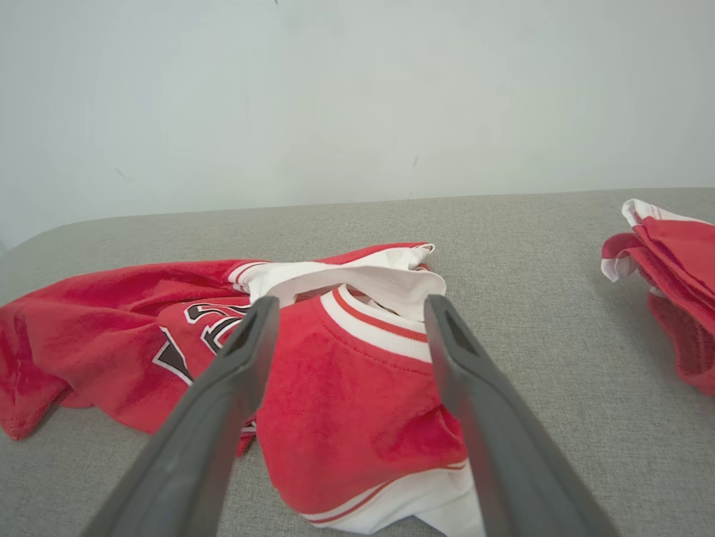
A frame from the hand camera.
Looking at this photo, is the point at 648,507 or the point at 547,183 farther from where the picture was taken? point at 547,183
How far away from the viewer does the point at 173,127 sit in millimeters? 620
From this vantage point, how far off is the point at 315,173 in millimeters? 621
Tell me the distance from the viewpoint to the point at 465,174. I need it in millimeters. 576
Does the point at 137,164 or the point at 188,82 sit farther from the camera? point at 137,164
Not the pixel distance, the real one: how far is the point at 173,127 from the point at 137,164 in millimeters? 119
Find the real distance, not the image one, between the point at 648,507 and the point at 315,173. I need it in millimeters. 574
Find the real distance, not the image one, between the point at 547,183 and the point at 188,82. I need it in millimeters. 588
